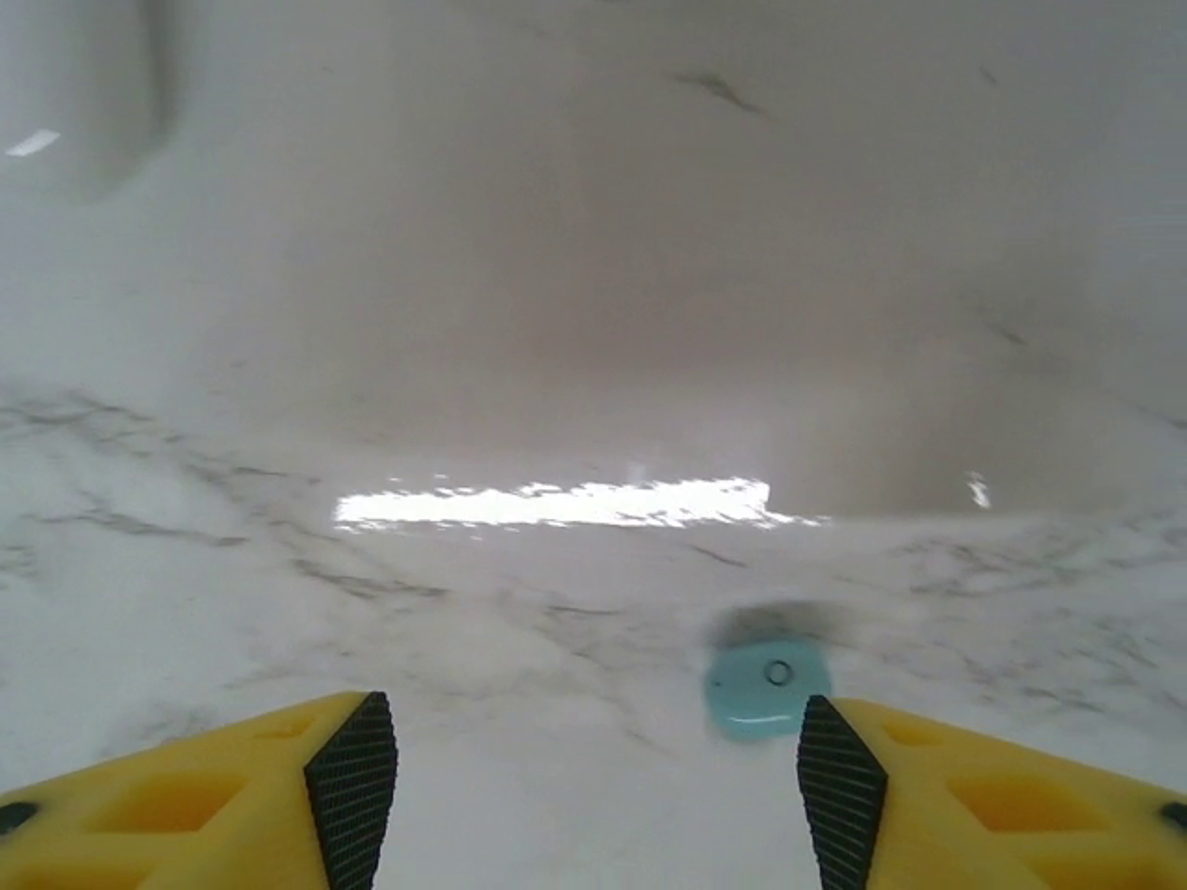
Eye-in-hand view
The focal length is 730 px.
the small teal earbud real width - 2.1 centimeters.
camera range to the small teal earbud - 11.7 centimeters.
